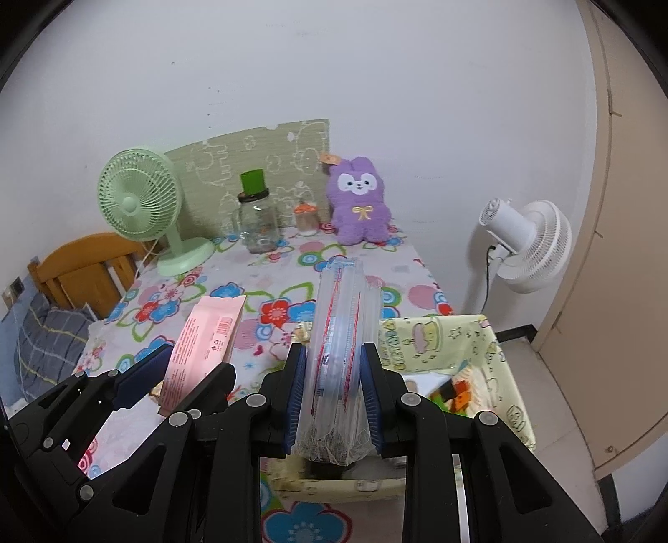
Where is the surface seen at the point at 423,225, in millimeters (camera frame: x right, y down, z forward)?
(274, -181, 725)

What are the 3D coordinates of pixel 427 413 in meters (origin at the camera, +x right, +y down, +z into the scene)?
(0.030, 0.040, 0.070)

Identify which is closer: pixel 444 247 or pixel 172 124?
pixel 172 124

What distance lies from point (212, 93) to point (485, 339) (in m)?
0.741

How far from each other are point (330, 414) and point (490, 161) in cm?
81.1

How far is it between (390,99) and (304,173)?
0.301 meters

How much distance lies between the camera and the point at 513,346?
111.7 cm

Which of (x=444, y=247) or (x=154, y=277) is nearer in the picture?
(x=154, y=277)

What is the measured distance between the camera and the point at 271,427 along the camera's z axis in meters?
0.071

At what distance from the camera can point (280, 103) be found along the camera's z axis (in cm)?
50.3

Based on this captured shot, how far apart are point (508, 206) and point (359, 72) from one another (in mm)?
507

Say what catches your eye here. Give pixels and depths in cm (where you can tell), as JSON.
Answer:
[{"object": "white fan", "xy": [530, 247], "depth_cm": 53.2}, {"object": "glass jar", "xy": [256, 226]}, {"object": "green fan", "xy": [141, 205], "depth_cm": 39.6}, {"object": "pale yellow box", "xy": [472, 347], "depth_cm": 23.9}, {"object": "clear pack", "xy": [340, 334]}, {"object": "small bottle", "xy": [305, 217], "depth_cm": 60.2}]

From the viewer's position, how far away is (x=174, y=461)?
0.153ft

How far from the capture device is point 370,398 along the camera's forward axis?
0.088 m

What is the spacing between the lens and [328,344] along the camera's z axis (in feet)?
0.385

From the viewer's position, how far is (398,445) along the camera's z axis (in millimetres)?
65

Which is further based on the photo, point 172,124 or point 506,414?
point 172,124

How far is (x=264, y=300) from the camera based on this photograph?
0.441 meters
